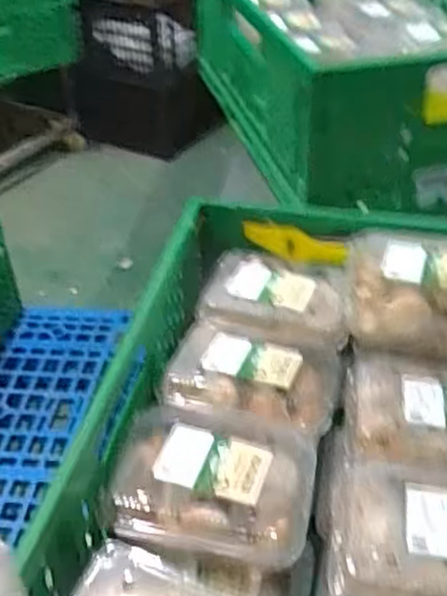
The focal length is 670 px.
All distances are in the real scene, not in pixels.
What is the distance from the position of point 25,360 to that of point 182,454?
1.10m

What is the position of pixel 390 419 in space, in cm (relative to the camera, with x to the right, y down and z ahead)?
(15.6, 11.3, 62.7)

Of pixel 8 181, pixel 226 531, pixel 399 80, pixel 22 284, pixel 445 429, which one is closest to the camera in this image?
pixel 226 531

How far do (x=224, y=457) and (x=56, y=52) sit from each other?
2094 mm

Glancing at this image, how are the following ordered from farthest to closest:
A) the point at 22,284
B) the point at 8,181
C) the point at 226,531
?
the point at 8,181, the point at 22,284, the point at 226,531

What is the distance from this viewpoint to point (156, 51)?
2.58 meters

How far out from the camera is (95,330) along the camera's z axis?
1.67 meters

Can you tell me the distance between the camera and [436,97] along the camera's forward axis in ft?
2.53

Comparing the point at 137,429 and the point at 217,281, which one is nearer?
the point at 137,429

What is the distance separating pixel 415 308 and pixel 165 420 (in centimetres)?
27.1

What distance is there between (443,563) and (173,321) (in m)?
0.40

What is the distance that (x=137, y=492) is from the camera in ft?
1.87

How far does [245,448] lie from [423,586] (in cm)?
17.9

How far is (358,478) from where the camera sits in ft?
1.93

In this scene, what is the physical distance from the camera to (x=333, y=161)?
2.698ft

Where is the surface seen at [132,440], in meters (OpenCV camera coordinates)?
(-0.082, 0.129, 0.616)

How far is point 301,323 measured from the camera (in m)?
0.74

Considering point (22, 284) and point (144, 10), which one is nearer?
point (22, 284)

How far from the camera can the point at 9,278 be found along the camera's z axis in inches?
65.53

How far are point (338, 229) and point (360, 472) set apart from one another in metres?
0.32

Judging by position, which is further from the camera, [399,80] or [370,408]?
[399,80]

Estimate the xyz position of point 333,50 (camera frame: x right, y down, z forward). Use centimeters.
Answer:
(15.8, -35.6, 94.7)

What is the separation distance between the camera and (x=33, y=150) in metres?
2.50
